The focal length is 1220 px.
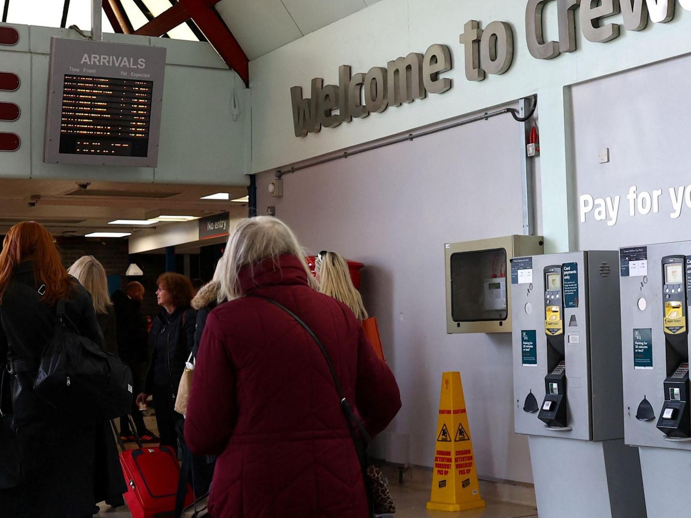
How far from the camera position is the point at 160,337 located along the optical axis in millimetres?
8101

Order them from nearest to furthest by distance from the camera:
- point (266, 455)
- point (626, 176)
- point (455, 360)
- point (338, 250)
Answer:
point (266, 455)
point (626, 176)
point (455, 360)
point (338, 250)

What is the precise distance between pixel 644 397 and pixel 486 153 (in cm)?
267

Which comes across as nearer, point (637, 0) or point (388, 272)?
point (637, 0)

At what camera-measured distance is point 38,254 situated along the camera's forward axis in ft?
16.4

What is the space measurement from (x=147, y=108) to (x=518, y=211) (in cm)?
398

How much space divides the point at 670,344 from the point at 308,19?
5315 millimetres

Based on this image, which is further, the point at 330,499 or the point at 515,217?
the point at 515,217

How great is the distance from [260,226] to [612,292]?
4075 mm

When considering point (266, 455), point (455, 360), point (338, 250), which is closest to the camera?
point (266, 455)

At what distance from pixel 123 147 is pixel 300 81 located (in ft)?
5.35

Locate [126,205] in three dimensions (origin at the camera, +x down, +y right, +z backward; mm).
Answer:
(-571, -2301, -12855)

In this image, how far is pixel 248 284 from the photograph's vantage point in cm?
295

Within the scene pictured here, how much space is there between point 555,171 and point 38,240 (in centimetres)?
369

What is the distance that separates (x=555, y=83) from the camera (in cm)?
757

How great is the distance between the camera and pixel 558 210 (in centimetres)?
757

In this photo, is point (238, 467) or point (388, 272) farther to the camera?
point (388, 272)

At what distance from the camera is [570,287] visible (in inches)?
261

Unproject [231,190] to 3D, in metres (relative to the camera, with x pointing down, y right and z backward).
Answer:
(-0.66, -1.10, -11.76)

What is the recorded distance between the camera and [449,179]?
28.6ft

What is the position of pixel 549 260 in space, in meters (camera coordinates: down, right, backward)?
(0.00, 1.14, -6.77)

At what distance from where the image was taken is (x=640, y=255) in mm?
6206

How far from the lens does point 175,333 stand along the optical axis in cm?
760
